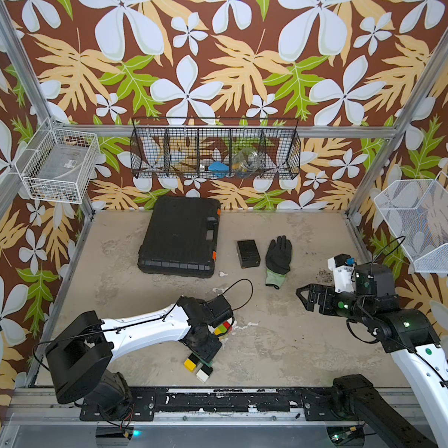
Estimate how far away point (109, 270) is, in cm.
103.9
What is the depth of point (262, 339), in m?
0.876
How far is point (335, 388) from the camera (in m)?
0.680
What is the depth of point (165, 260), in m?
0.967
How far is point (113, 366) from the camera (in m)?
0.823
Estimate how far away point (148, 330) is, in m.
0.501
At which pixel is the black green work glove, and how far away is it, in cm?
(278, 257), 105.9 cm
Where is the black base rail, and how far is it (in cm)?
(116, 404), 64.3 cm
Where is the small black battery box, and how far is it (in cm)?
(249, 257), 101.3 cm
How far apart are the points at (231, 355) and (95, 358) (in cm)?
52.5
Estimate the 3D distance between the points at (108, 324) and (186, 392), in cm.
43.3
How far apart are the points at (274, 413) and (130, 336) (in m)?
0.522
